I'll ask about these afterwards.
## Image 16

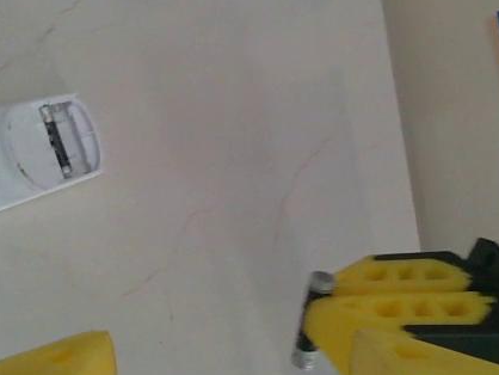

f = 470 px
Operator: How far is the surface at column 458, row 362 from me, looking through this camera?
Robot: approx. 77 millimeters
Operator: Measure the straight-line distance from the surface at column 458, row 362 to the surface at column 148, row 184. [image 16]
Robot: approx. 284 millimeters
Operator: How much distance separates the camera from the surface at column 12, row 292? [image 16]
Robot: approx. 259 millimeters
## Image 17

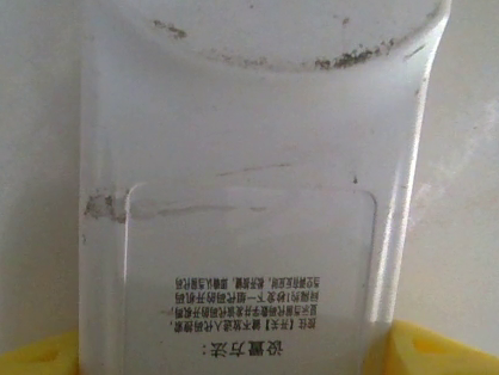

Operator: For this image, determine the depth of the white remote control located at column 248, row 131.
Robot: approx. 69 millimeters
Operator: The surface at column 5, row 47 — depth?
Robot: approx. 76 millimeters
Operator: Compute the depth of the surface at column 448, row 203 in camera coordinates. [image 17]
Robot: approx. 98 millimeters
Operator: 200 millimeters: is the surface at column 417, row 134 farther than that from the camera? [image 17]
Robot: no
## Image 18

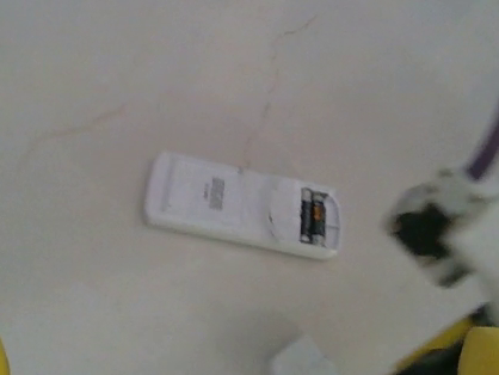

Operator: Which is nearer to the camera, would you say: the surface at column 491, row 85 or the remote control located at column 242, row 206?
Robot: the remote control located at column 242, row 206
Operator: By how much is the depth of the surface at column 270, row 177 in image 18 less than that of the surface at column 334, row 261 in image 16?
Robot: 155 millimeters
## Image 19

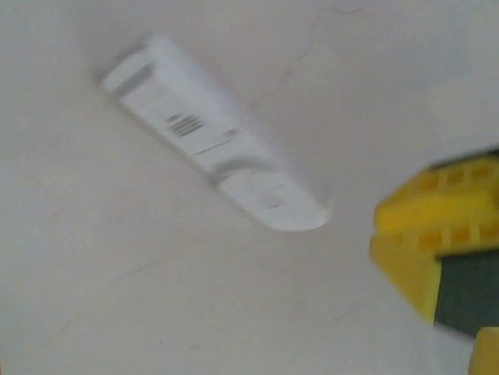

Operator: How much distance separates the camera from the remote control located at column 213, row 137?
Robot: approx. 258 millimeters
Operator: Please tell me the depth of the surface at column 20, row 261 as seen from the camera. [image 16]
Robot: approx. 265 millimeters
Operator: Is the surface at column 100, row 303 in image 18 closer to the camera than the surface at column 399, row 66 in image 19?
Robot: yes
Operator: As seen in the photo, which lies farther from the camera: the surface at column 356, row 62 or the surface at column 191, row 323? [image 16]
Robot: the surface at column 356, row 62
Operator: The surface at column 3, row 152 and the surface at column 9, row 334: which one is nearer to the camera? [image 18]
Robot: the surface at column 9, row 334
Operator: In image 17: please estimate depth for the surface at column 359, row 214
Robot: approx. 77 millimeters
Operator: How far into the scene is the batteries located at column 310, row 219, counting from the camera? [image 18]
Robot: approx. 344 millimeters
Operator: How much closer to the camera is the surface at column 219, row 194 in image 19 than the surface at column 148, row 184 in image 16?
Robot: 51 millimeters
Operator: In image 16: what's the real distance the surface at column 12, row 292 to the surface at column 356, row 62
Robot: approx. 485 millimeters
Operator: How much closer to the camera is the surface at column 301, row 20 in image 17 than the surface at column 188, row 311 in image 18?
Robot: 238 millimeters
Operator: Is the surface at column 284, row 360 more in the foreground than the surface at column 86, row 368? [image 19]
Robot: no
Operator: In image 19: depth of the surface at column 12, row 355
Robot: approx. 199 millimeters
